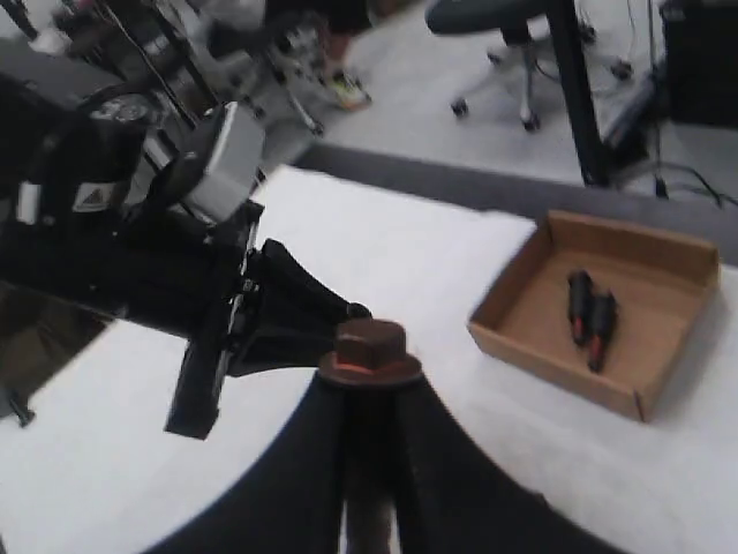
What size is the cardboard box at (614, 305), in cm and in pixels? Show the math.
Actual span ≈ 16.6 cm
Edges: (513, 259), (685, 338)
Span in the image = sqrt((685 - 513)^2 + (338 - 259)^2) = 189 px
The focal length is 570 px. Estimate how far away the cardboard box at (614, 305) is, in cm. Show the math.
Depth = focal length * actual span / span in the image = 570 * 16.6 / 189 = 50.1 cm
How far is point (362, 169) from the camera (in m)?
0.858
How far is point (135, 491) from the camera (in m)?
0.586
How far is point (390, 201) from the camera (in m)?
0.767
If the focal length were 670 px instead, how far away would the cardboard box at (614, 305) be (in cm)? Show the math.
Depth = focal length * actual span / span in the image = 670 * 16.6 / 189 = 58.8 cm
